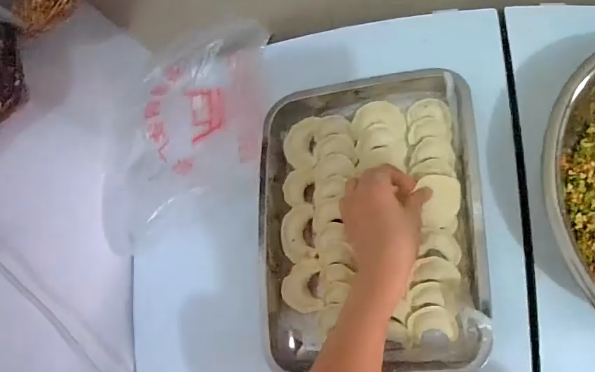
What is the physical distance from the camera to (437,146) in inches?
19.14

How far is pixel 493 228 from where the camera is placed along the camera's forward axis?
452mm

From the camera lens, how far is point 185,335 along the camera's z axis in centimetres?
62.5

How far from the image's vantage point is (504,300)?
1.427ft

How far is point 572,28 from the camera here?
461 mm

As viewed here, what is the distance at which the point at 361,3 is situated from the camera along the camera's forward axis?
2.125ft

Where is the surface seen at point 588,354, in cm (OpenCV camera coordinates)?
(31.1, 18.4, 36.6)

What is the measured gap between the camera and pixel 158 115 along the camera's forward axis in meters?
0.672

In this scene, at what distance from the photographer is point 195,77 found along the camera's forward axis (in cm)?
66.8

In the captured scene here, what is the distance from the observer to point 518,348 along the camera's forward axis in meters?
0.405
